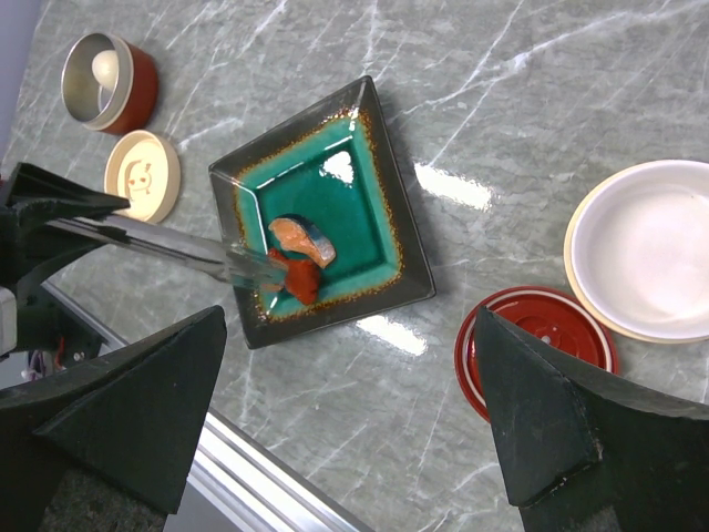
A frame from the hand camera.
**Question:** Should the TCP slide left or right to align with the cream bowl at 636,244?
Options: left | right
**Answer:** right

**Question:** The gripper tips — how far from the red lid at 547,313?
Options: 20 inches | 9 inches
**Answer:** 9 inches

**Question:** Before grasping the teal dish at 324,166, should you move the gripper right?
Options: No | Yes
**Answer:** No

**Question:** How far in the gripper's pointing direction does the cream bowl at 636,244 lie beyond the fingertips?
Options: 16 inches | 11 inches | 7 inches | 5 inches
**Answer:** 5 inches

